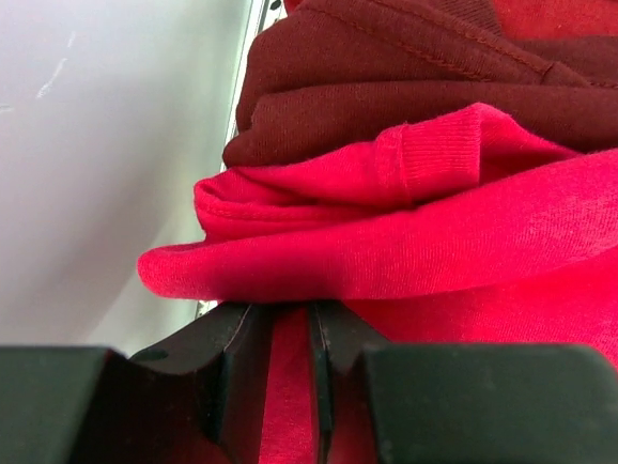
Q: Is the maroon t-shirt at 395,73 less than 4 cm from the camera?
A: no
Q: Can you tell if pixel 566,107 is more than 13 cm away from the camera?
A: no
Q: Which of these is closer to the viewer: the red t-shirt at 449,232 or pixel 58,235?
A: the red t-shirt at 449,232
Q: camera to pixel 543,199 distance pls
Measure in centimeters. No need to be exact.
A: 9 cm
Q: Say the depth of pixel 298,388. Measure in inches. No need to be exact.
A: 5 in
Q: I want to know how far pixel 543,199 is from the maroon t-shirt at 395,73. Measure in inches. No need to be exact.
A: 2 in
